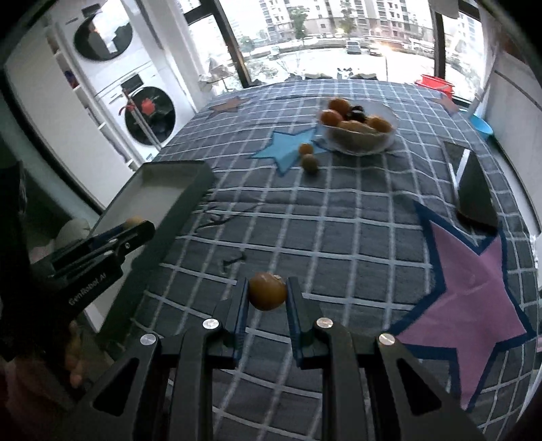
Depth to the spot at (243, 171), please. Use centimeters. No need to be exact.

Around 30 centimeters.

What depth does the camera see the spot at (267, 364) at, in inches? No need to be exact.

Around 6 inches.

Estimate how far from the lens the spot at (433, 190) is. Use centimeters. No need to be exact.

Around 19 centimeters.

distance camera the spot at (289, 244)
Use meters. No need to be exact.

Around 0.21 meters.

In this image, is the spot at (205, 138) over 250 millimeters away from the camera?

Yep.

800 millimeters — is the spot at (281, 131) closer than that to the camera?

Yep.

